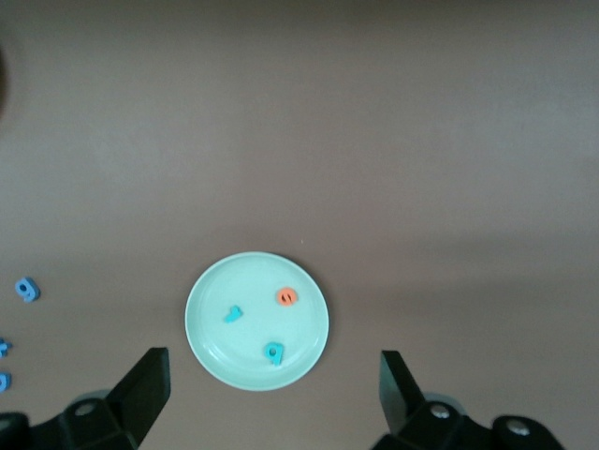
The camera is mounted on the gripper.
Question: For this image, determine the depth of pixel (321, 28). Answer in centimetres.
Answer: 47.0 centimetres

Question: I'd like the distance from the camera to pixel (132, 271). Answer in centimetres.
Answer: 52.2 centimetres

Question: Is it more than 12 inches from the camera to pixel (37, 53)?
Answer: yep

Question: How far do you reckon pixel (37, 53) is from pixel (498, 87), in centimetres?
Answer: 61.8 centimetres

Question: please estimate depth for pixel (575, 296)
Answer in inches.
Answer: 19.6 inches

